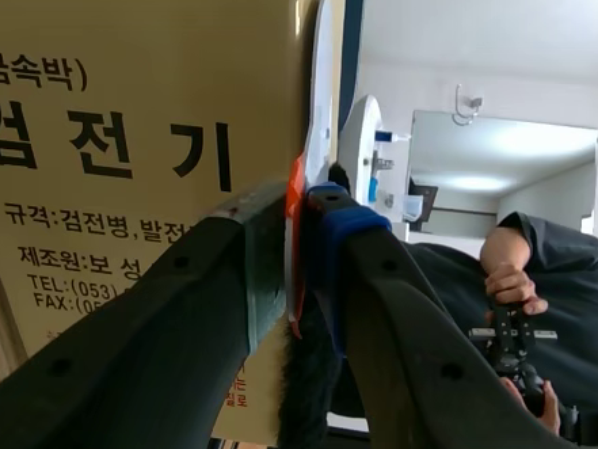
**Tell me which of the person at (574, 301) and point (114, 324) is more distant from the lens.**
the person at (574, 301)

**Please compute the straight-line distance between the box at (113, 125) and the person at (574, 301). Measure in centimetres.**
110.8 centimetres

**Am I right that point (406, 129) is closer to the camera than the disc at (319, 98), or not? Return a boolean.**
false

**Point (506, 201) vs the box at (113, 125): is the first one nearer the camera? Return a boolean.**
false

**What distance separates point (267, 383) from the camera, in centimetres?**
18.7 centimetres

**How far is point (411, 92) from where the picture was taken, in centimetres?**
264.8 centimetres

